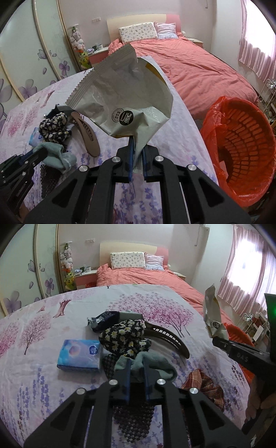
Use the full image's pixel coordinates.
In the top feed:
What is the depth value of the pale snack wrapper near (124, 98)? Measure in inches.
Depth: 4.5in.
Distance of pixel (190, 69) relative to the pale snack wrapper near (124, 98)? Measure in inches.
Close to 34.5in.
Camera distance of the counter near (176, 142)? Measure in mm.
It's about 146mm away.
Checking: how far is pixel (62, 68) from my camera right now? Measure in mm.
It's roughly 1370mm from the lens.
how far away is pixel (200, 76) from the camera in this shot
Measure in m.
That's 0.678m.
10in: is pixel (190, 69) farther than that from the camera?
yes
